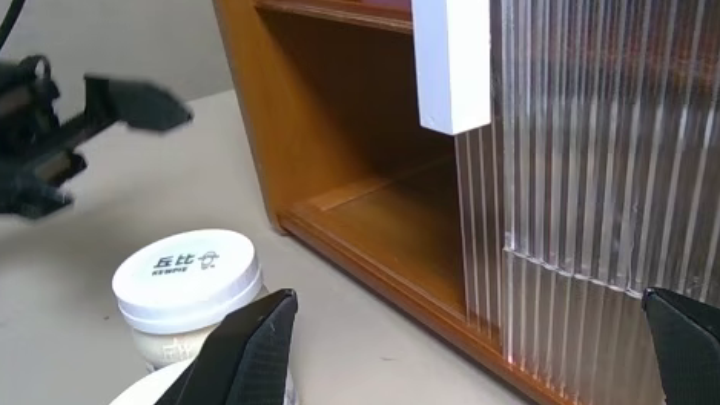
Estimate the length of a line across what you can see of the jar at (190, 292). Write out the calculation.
True span ≈ 5.0 cm
Endpoints: (126, 320), (258, 263)
Span in pixels = √((258 - 126)² + (320 - 263)²) = 144 px
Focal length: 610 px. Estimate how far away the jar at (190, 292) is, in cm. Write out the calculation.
Distance = focal length × true span / span in pixels = 610 × 5.0 / 144 = 21.2 cm
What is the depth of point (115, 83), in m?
0.294
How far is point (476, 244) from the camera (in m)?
0.258
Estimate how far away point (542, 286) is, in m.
0.232
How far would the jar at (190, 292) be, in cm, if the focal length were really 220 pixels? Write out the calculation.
Distance = focal length × true span / span in pixels = 220 × 5.0 / 144 = 7.6 cm
